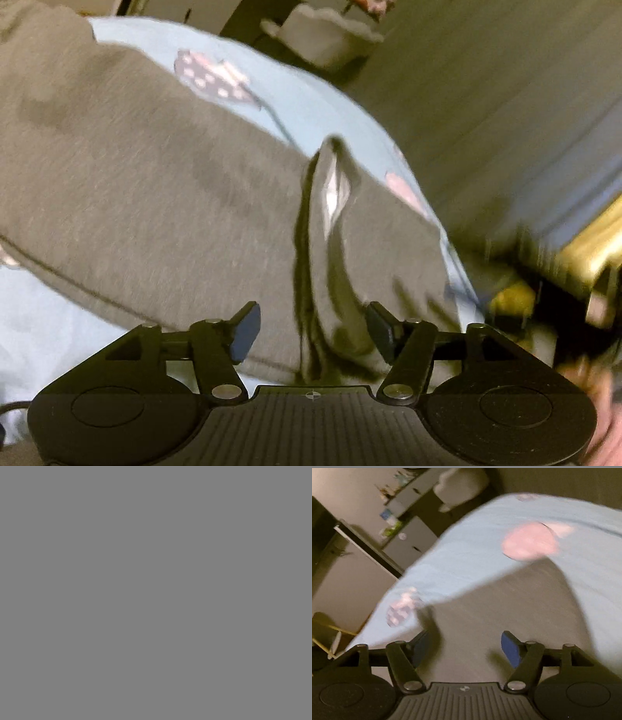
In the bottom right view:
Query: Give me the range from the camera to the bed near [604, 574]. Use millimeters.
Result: That's 193 mm.
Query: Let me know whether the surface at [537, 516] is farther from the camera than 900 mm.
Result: no
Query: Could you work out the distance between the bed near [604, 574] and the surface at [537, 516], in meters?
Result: Close to 0.234 m.
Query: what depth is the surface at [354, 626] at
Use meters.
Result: Looks like 1.840 m.
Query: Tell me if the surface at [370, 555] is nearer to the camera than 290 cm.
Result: yes
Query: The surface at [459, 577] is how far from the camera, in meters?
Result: 0.398 m from the camera.
